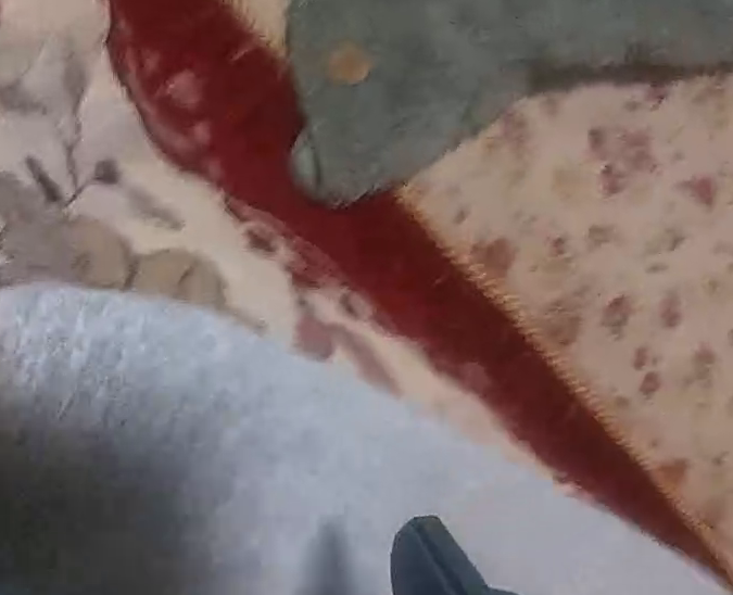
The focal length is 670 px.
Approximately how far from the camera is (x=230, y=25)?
1.346 ft

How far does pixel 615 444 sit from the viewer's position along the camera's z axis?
0.507 metres

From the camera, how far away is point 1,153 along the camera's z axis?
0.246 metres

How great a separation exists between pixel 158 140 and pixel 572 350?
334 mm

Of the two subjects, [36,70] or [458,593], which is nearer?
[458,593]

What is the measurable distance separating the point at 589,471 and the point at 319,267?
26.9 cm

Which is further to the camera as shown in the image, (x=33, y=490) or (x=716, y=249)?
(x=716, y=249)

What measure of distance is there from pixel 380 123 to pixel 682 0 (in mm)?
287

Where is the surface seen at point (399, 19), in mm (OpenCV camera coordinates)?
(31, -187, 428)

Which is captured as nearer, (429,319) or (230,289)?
(230,289)

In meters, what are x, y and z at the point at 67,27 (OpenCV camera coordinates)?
(-0.141, -0.140, 0.292)

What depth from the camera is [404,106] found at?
43.1 cm

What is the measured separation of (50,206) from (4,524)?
188 millimetres

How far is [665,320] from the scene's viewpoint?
0.515m

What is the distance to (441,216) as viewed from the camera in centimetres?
46.6

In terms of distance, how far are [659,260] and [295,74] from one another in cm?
32.1

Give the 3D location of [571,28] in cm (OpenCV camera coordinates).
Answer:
(15.5, -18.5, 43.1)

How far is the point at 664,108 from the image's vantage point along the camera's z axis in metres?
0.511

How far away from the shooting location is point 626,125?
1.668 feet

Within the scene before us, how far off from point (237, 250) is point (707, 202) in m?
0.415

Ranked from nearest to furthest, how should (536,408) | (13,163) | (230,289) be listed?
(13,163) → (230,289) → (536,408)

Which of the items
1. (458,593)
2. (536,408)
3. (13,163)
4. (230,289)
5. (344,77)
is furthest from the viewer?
(536,408)

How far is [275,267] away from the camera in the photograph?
0.351 metres
